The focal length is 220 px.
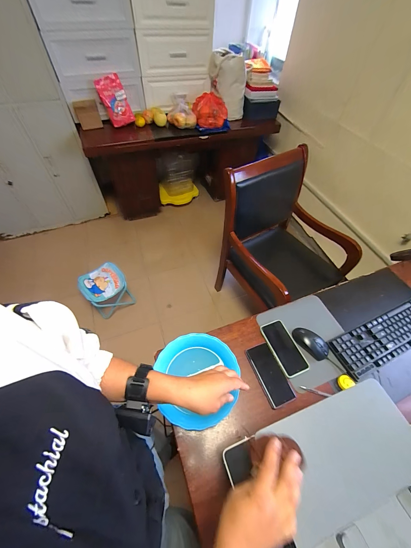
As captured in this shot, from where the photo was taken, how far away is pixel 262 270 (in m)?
1.041

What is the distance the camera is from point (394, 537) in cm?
33.8

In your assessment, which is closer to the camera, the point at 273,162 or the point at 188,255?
the point at 273,162

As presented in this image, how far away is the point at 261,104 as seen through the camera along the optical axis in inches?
62.56

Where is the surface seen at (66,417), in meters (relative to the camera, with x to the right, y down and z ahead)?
(-0.116, 0.120, 0.187)

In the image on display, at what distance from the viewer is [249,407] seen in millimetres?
596

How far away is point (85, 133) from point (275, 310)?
1.687 m

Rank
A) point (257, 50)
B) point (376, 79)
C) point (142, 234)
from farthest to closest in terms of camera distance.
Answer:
point (142, 234)
point (257, 50)
point (376, 79)

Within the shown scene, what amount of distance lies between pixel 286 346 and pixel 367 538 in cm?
39.3

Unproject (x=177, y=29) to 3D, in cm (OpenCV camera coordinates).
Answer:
(-16.1, -139.7, 128.6)

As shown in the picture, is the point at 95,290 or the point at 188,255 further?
the point at 188,255

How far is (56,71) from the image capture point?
1.290 metres

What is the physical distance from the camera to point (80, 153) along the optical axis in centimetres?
160.5

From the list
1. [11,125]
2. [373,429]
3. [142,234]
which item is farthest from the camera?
[142,234]

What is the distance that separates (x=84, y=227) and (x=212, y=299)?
1.314 m

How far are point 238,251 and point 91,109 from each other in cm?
123.5

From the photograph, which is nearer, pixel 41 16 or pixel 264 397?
pixel 264 397

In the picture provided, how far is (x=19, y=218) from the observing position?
1743mm

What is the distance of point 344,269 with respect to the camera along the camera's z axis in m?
1.291

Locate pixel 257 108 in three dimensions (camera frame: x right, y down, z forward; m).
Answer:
(0.373, -1.184, 1.601)

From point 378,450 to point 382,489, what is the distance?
0.176 feet

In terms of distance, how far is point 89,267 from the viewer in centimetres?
197.2

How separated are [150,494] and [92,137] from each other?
1.872m
